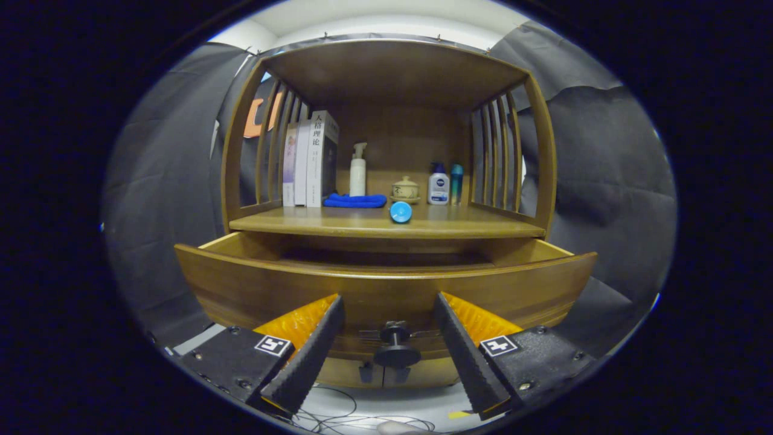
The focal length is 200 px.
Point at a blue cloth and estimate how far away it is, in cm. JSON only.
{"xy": [371, 201], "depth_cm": 45.3}
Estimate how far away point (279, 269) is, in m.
0.14
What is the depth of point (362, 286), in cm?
14.0
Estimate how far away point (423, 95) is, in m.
0.45
